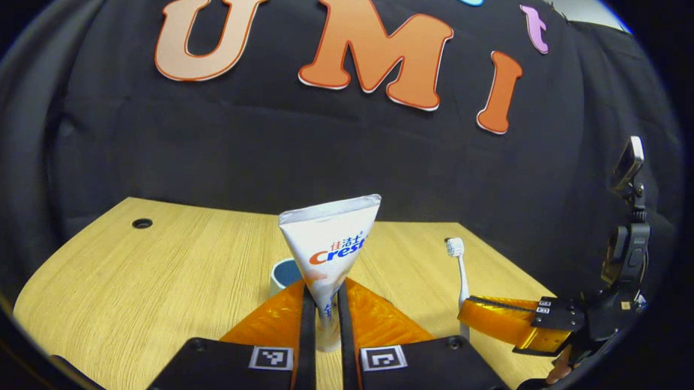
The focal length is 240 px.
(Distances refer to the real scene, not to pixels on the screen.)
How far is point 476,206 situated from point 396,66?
0.640 metres

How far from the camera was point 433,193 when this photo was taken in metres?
0.754

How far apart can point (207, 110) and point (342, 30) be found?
0.416 meters

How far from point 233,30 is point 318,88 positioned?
29.3 cm

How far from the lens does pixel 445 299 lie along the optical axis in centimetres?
43.6

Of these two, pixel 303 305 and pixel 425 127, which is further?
pixel 425 127

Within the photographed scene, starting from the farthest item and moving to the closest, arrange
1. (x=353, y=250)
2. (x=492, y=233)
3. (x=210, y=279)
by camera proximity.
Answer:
(x=492, y=233), (x=210, y=279), (x=353, y=250)

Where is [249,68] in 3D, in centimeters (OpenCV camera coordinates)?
(-23.1, -35.0, 47.1)

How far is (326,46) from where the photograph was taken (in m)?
0.482

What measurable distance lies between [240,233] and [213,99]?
15.42 inches

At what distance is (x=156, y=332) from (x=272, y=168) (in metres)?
0.516

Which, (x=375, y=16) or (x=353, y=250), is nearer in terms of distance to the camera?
(x=353, y=250)

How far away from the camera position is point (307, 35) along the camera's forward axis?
45.9 cm

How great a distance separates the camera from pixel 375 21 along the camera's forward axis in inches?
18.30

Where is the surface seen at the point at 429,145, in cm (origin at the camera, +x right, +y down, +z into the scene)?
(24.7, -16.2, 66.5)

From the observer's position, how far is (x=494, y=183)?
0.801 metres

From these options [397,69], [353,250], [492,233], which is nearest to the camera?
[353,250]

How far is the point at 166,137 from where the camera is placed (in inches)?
19.52

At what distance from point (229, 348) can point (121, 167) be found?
79.0 centimetres

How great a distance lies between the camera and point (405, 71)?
1.796 ft

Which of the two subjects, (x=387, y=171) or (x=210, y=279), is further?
(x=387, y=171)

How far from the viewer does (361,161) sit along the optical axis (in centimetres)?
65.0

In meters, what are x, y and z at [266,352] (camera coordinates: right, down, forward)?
(-0.026, 0.063, 0.063)
